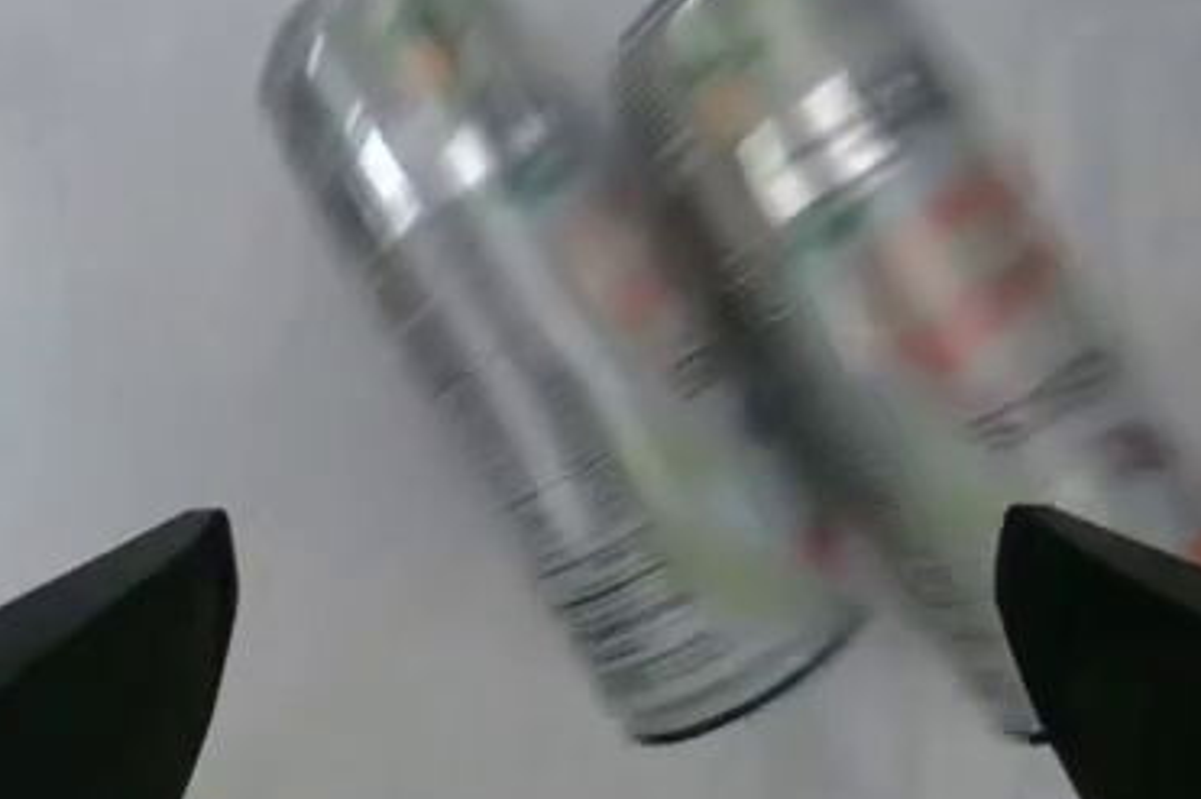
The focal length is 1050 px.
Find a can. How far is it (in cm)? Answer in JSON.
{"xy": [448, 153], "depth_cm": 18.9}
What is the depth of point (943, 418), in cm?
18.2
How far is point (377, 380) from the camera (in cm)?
25.8
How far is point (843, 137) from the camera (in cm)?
18.0
